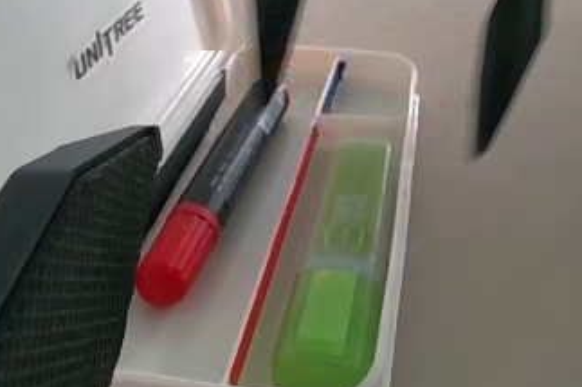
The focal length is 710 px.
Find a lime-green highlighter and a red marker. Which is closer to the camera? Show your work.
Lime-green highlighter: pixel (327, 342), depth: about 20.7 cm
Red marker: pixel (182, 247), depth: about 24.2 cm
Compare the depths: 20.7 < 24.2
Answer: lime-green highlighter
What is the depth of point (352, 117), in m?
0.328
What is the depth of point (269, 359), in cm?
21.6
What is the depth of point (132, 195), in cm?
9.2
